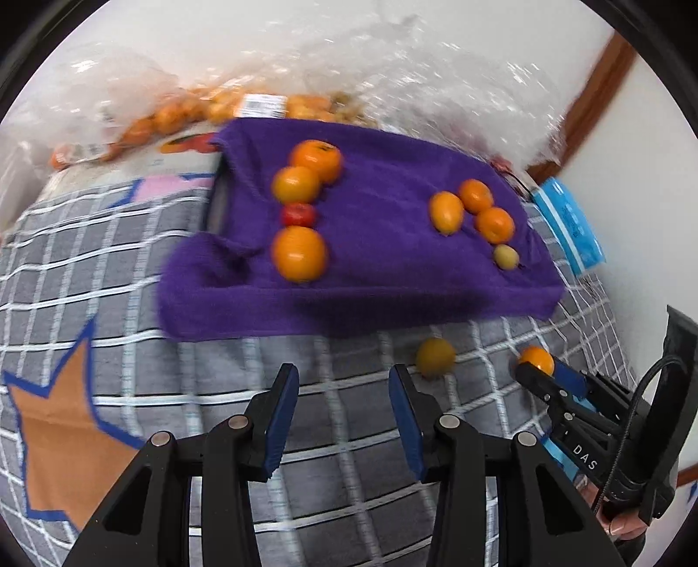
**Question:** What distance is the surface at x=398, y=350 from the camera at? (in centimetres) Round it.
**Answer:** Somewhere near 17 cm.

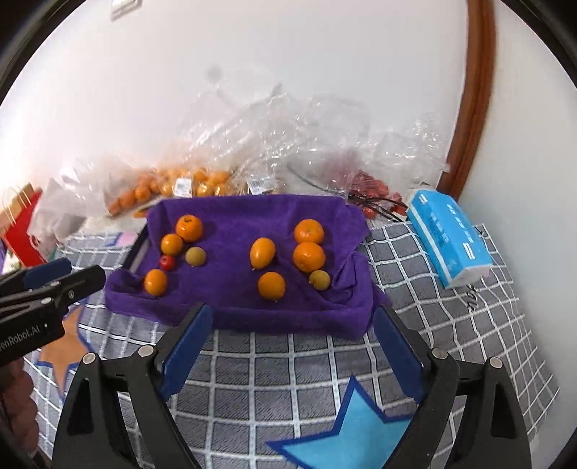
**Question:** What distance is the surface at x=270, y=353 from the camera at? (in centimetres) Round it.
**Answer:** Somewhere near 21 cm.

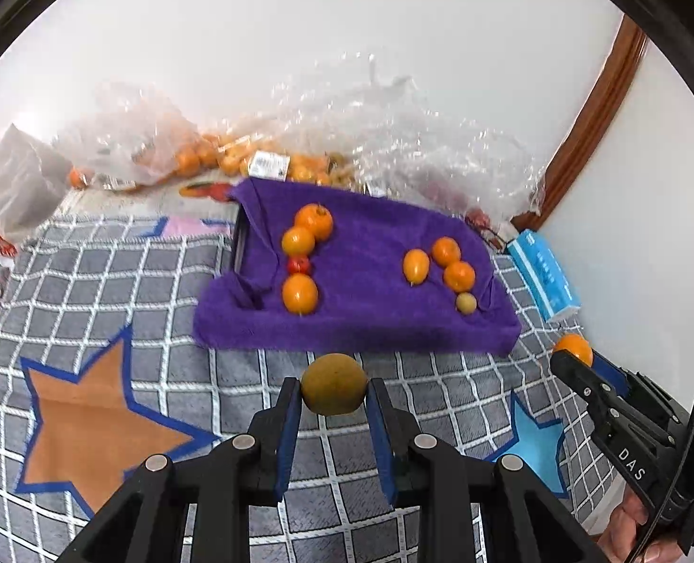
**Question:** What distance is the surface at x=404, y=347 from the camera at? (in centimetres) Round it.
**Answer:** Somewhere near 27 cm.

